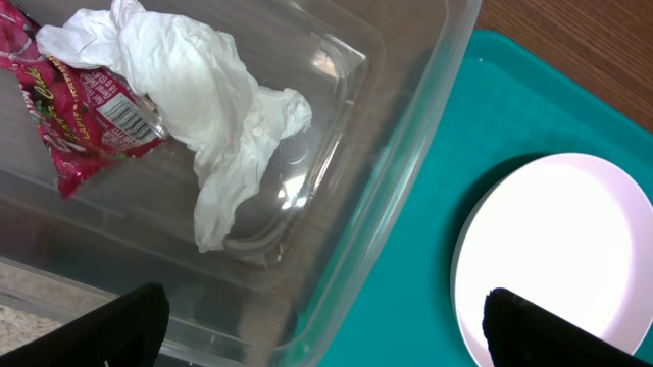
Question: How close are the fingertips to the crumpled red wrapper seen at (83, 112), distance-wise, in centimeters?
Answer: 16.0

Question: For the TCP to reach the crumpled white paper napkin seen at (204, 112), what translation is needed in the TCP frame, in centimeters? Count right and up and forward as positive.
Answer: (-6.0, +3.2, +9.2)

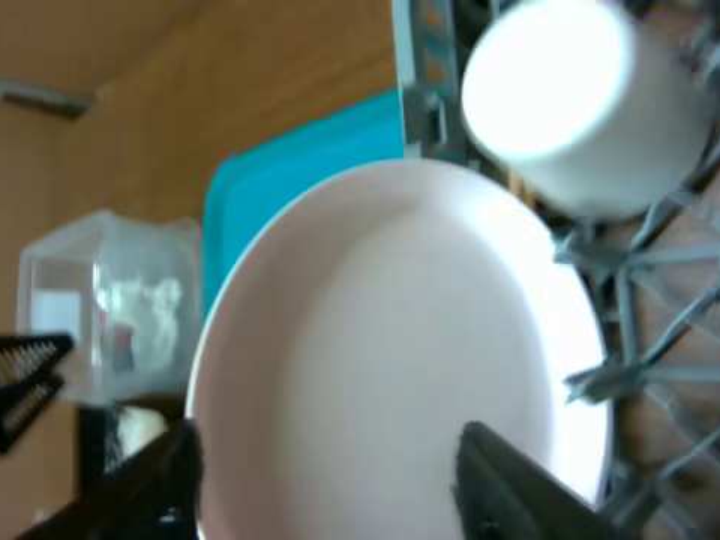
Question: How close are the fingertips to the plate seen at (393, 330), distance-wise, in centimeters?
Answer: 10.5

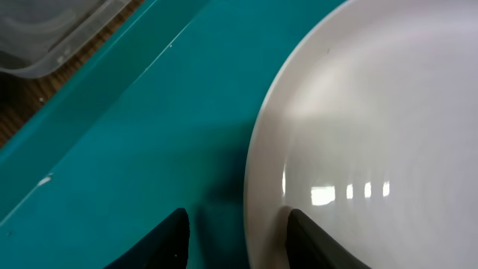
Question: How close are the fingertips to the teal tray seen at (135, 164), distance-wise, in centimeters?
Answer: 5.7

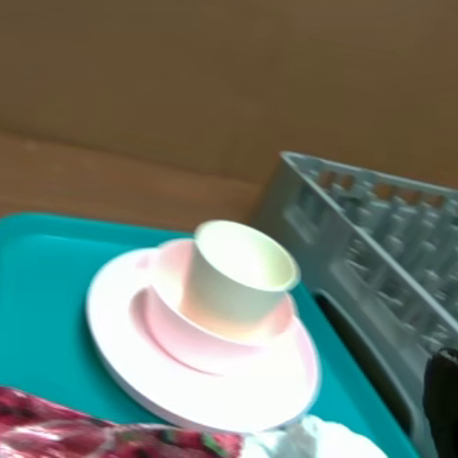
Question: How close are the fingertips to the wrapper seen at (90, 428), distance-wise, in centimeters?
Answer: 18.1

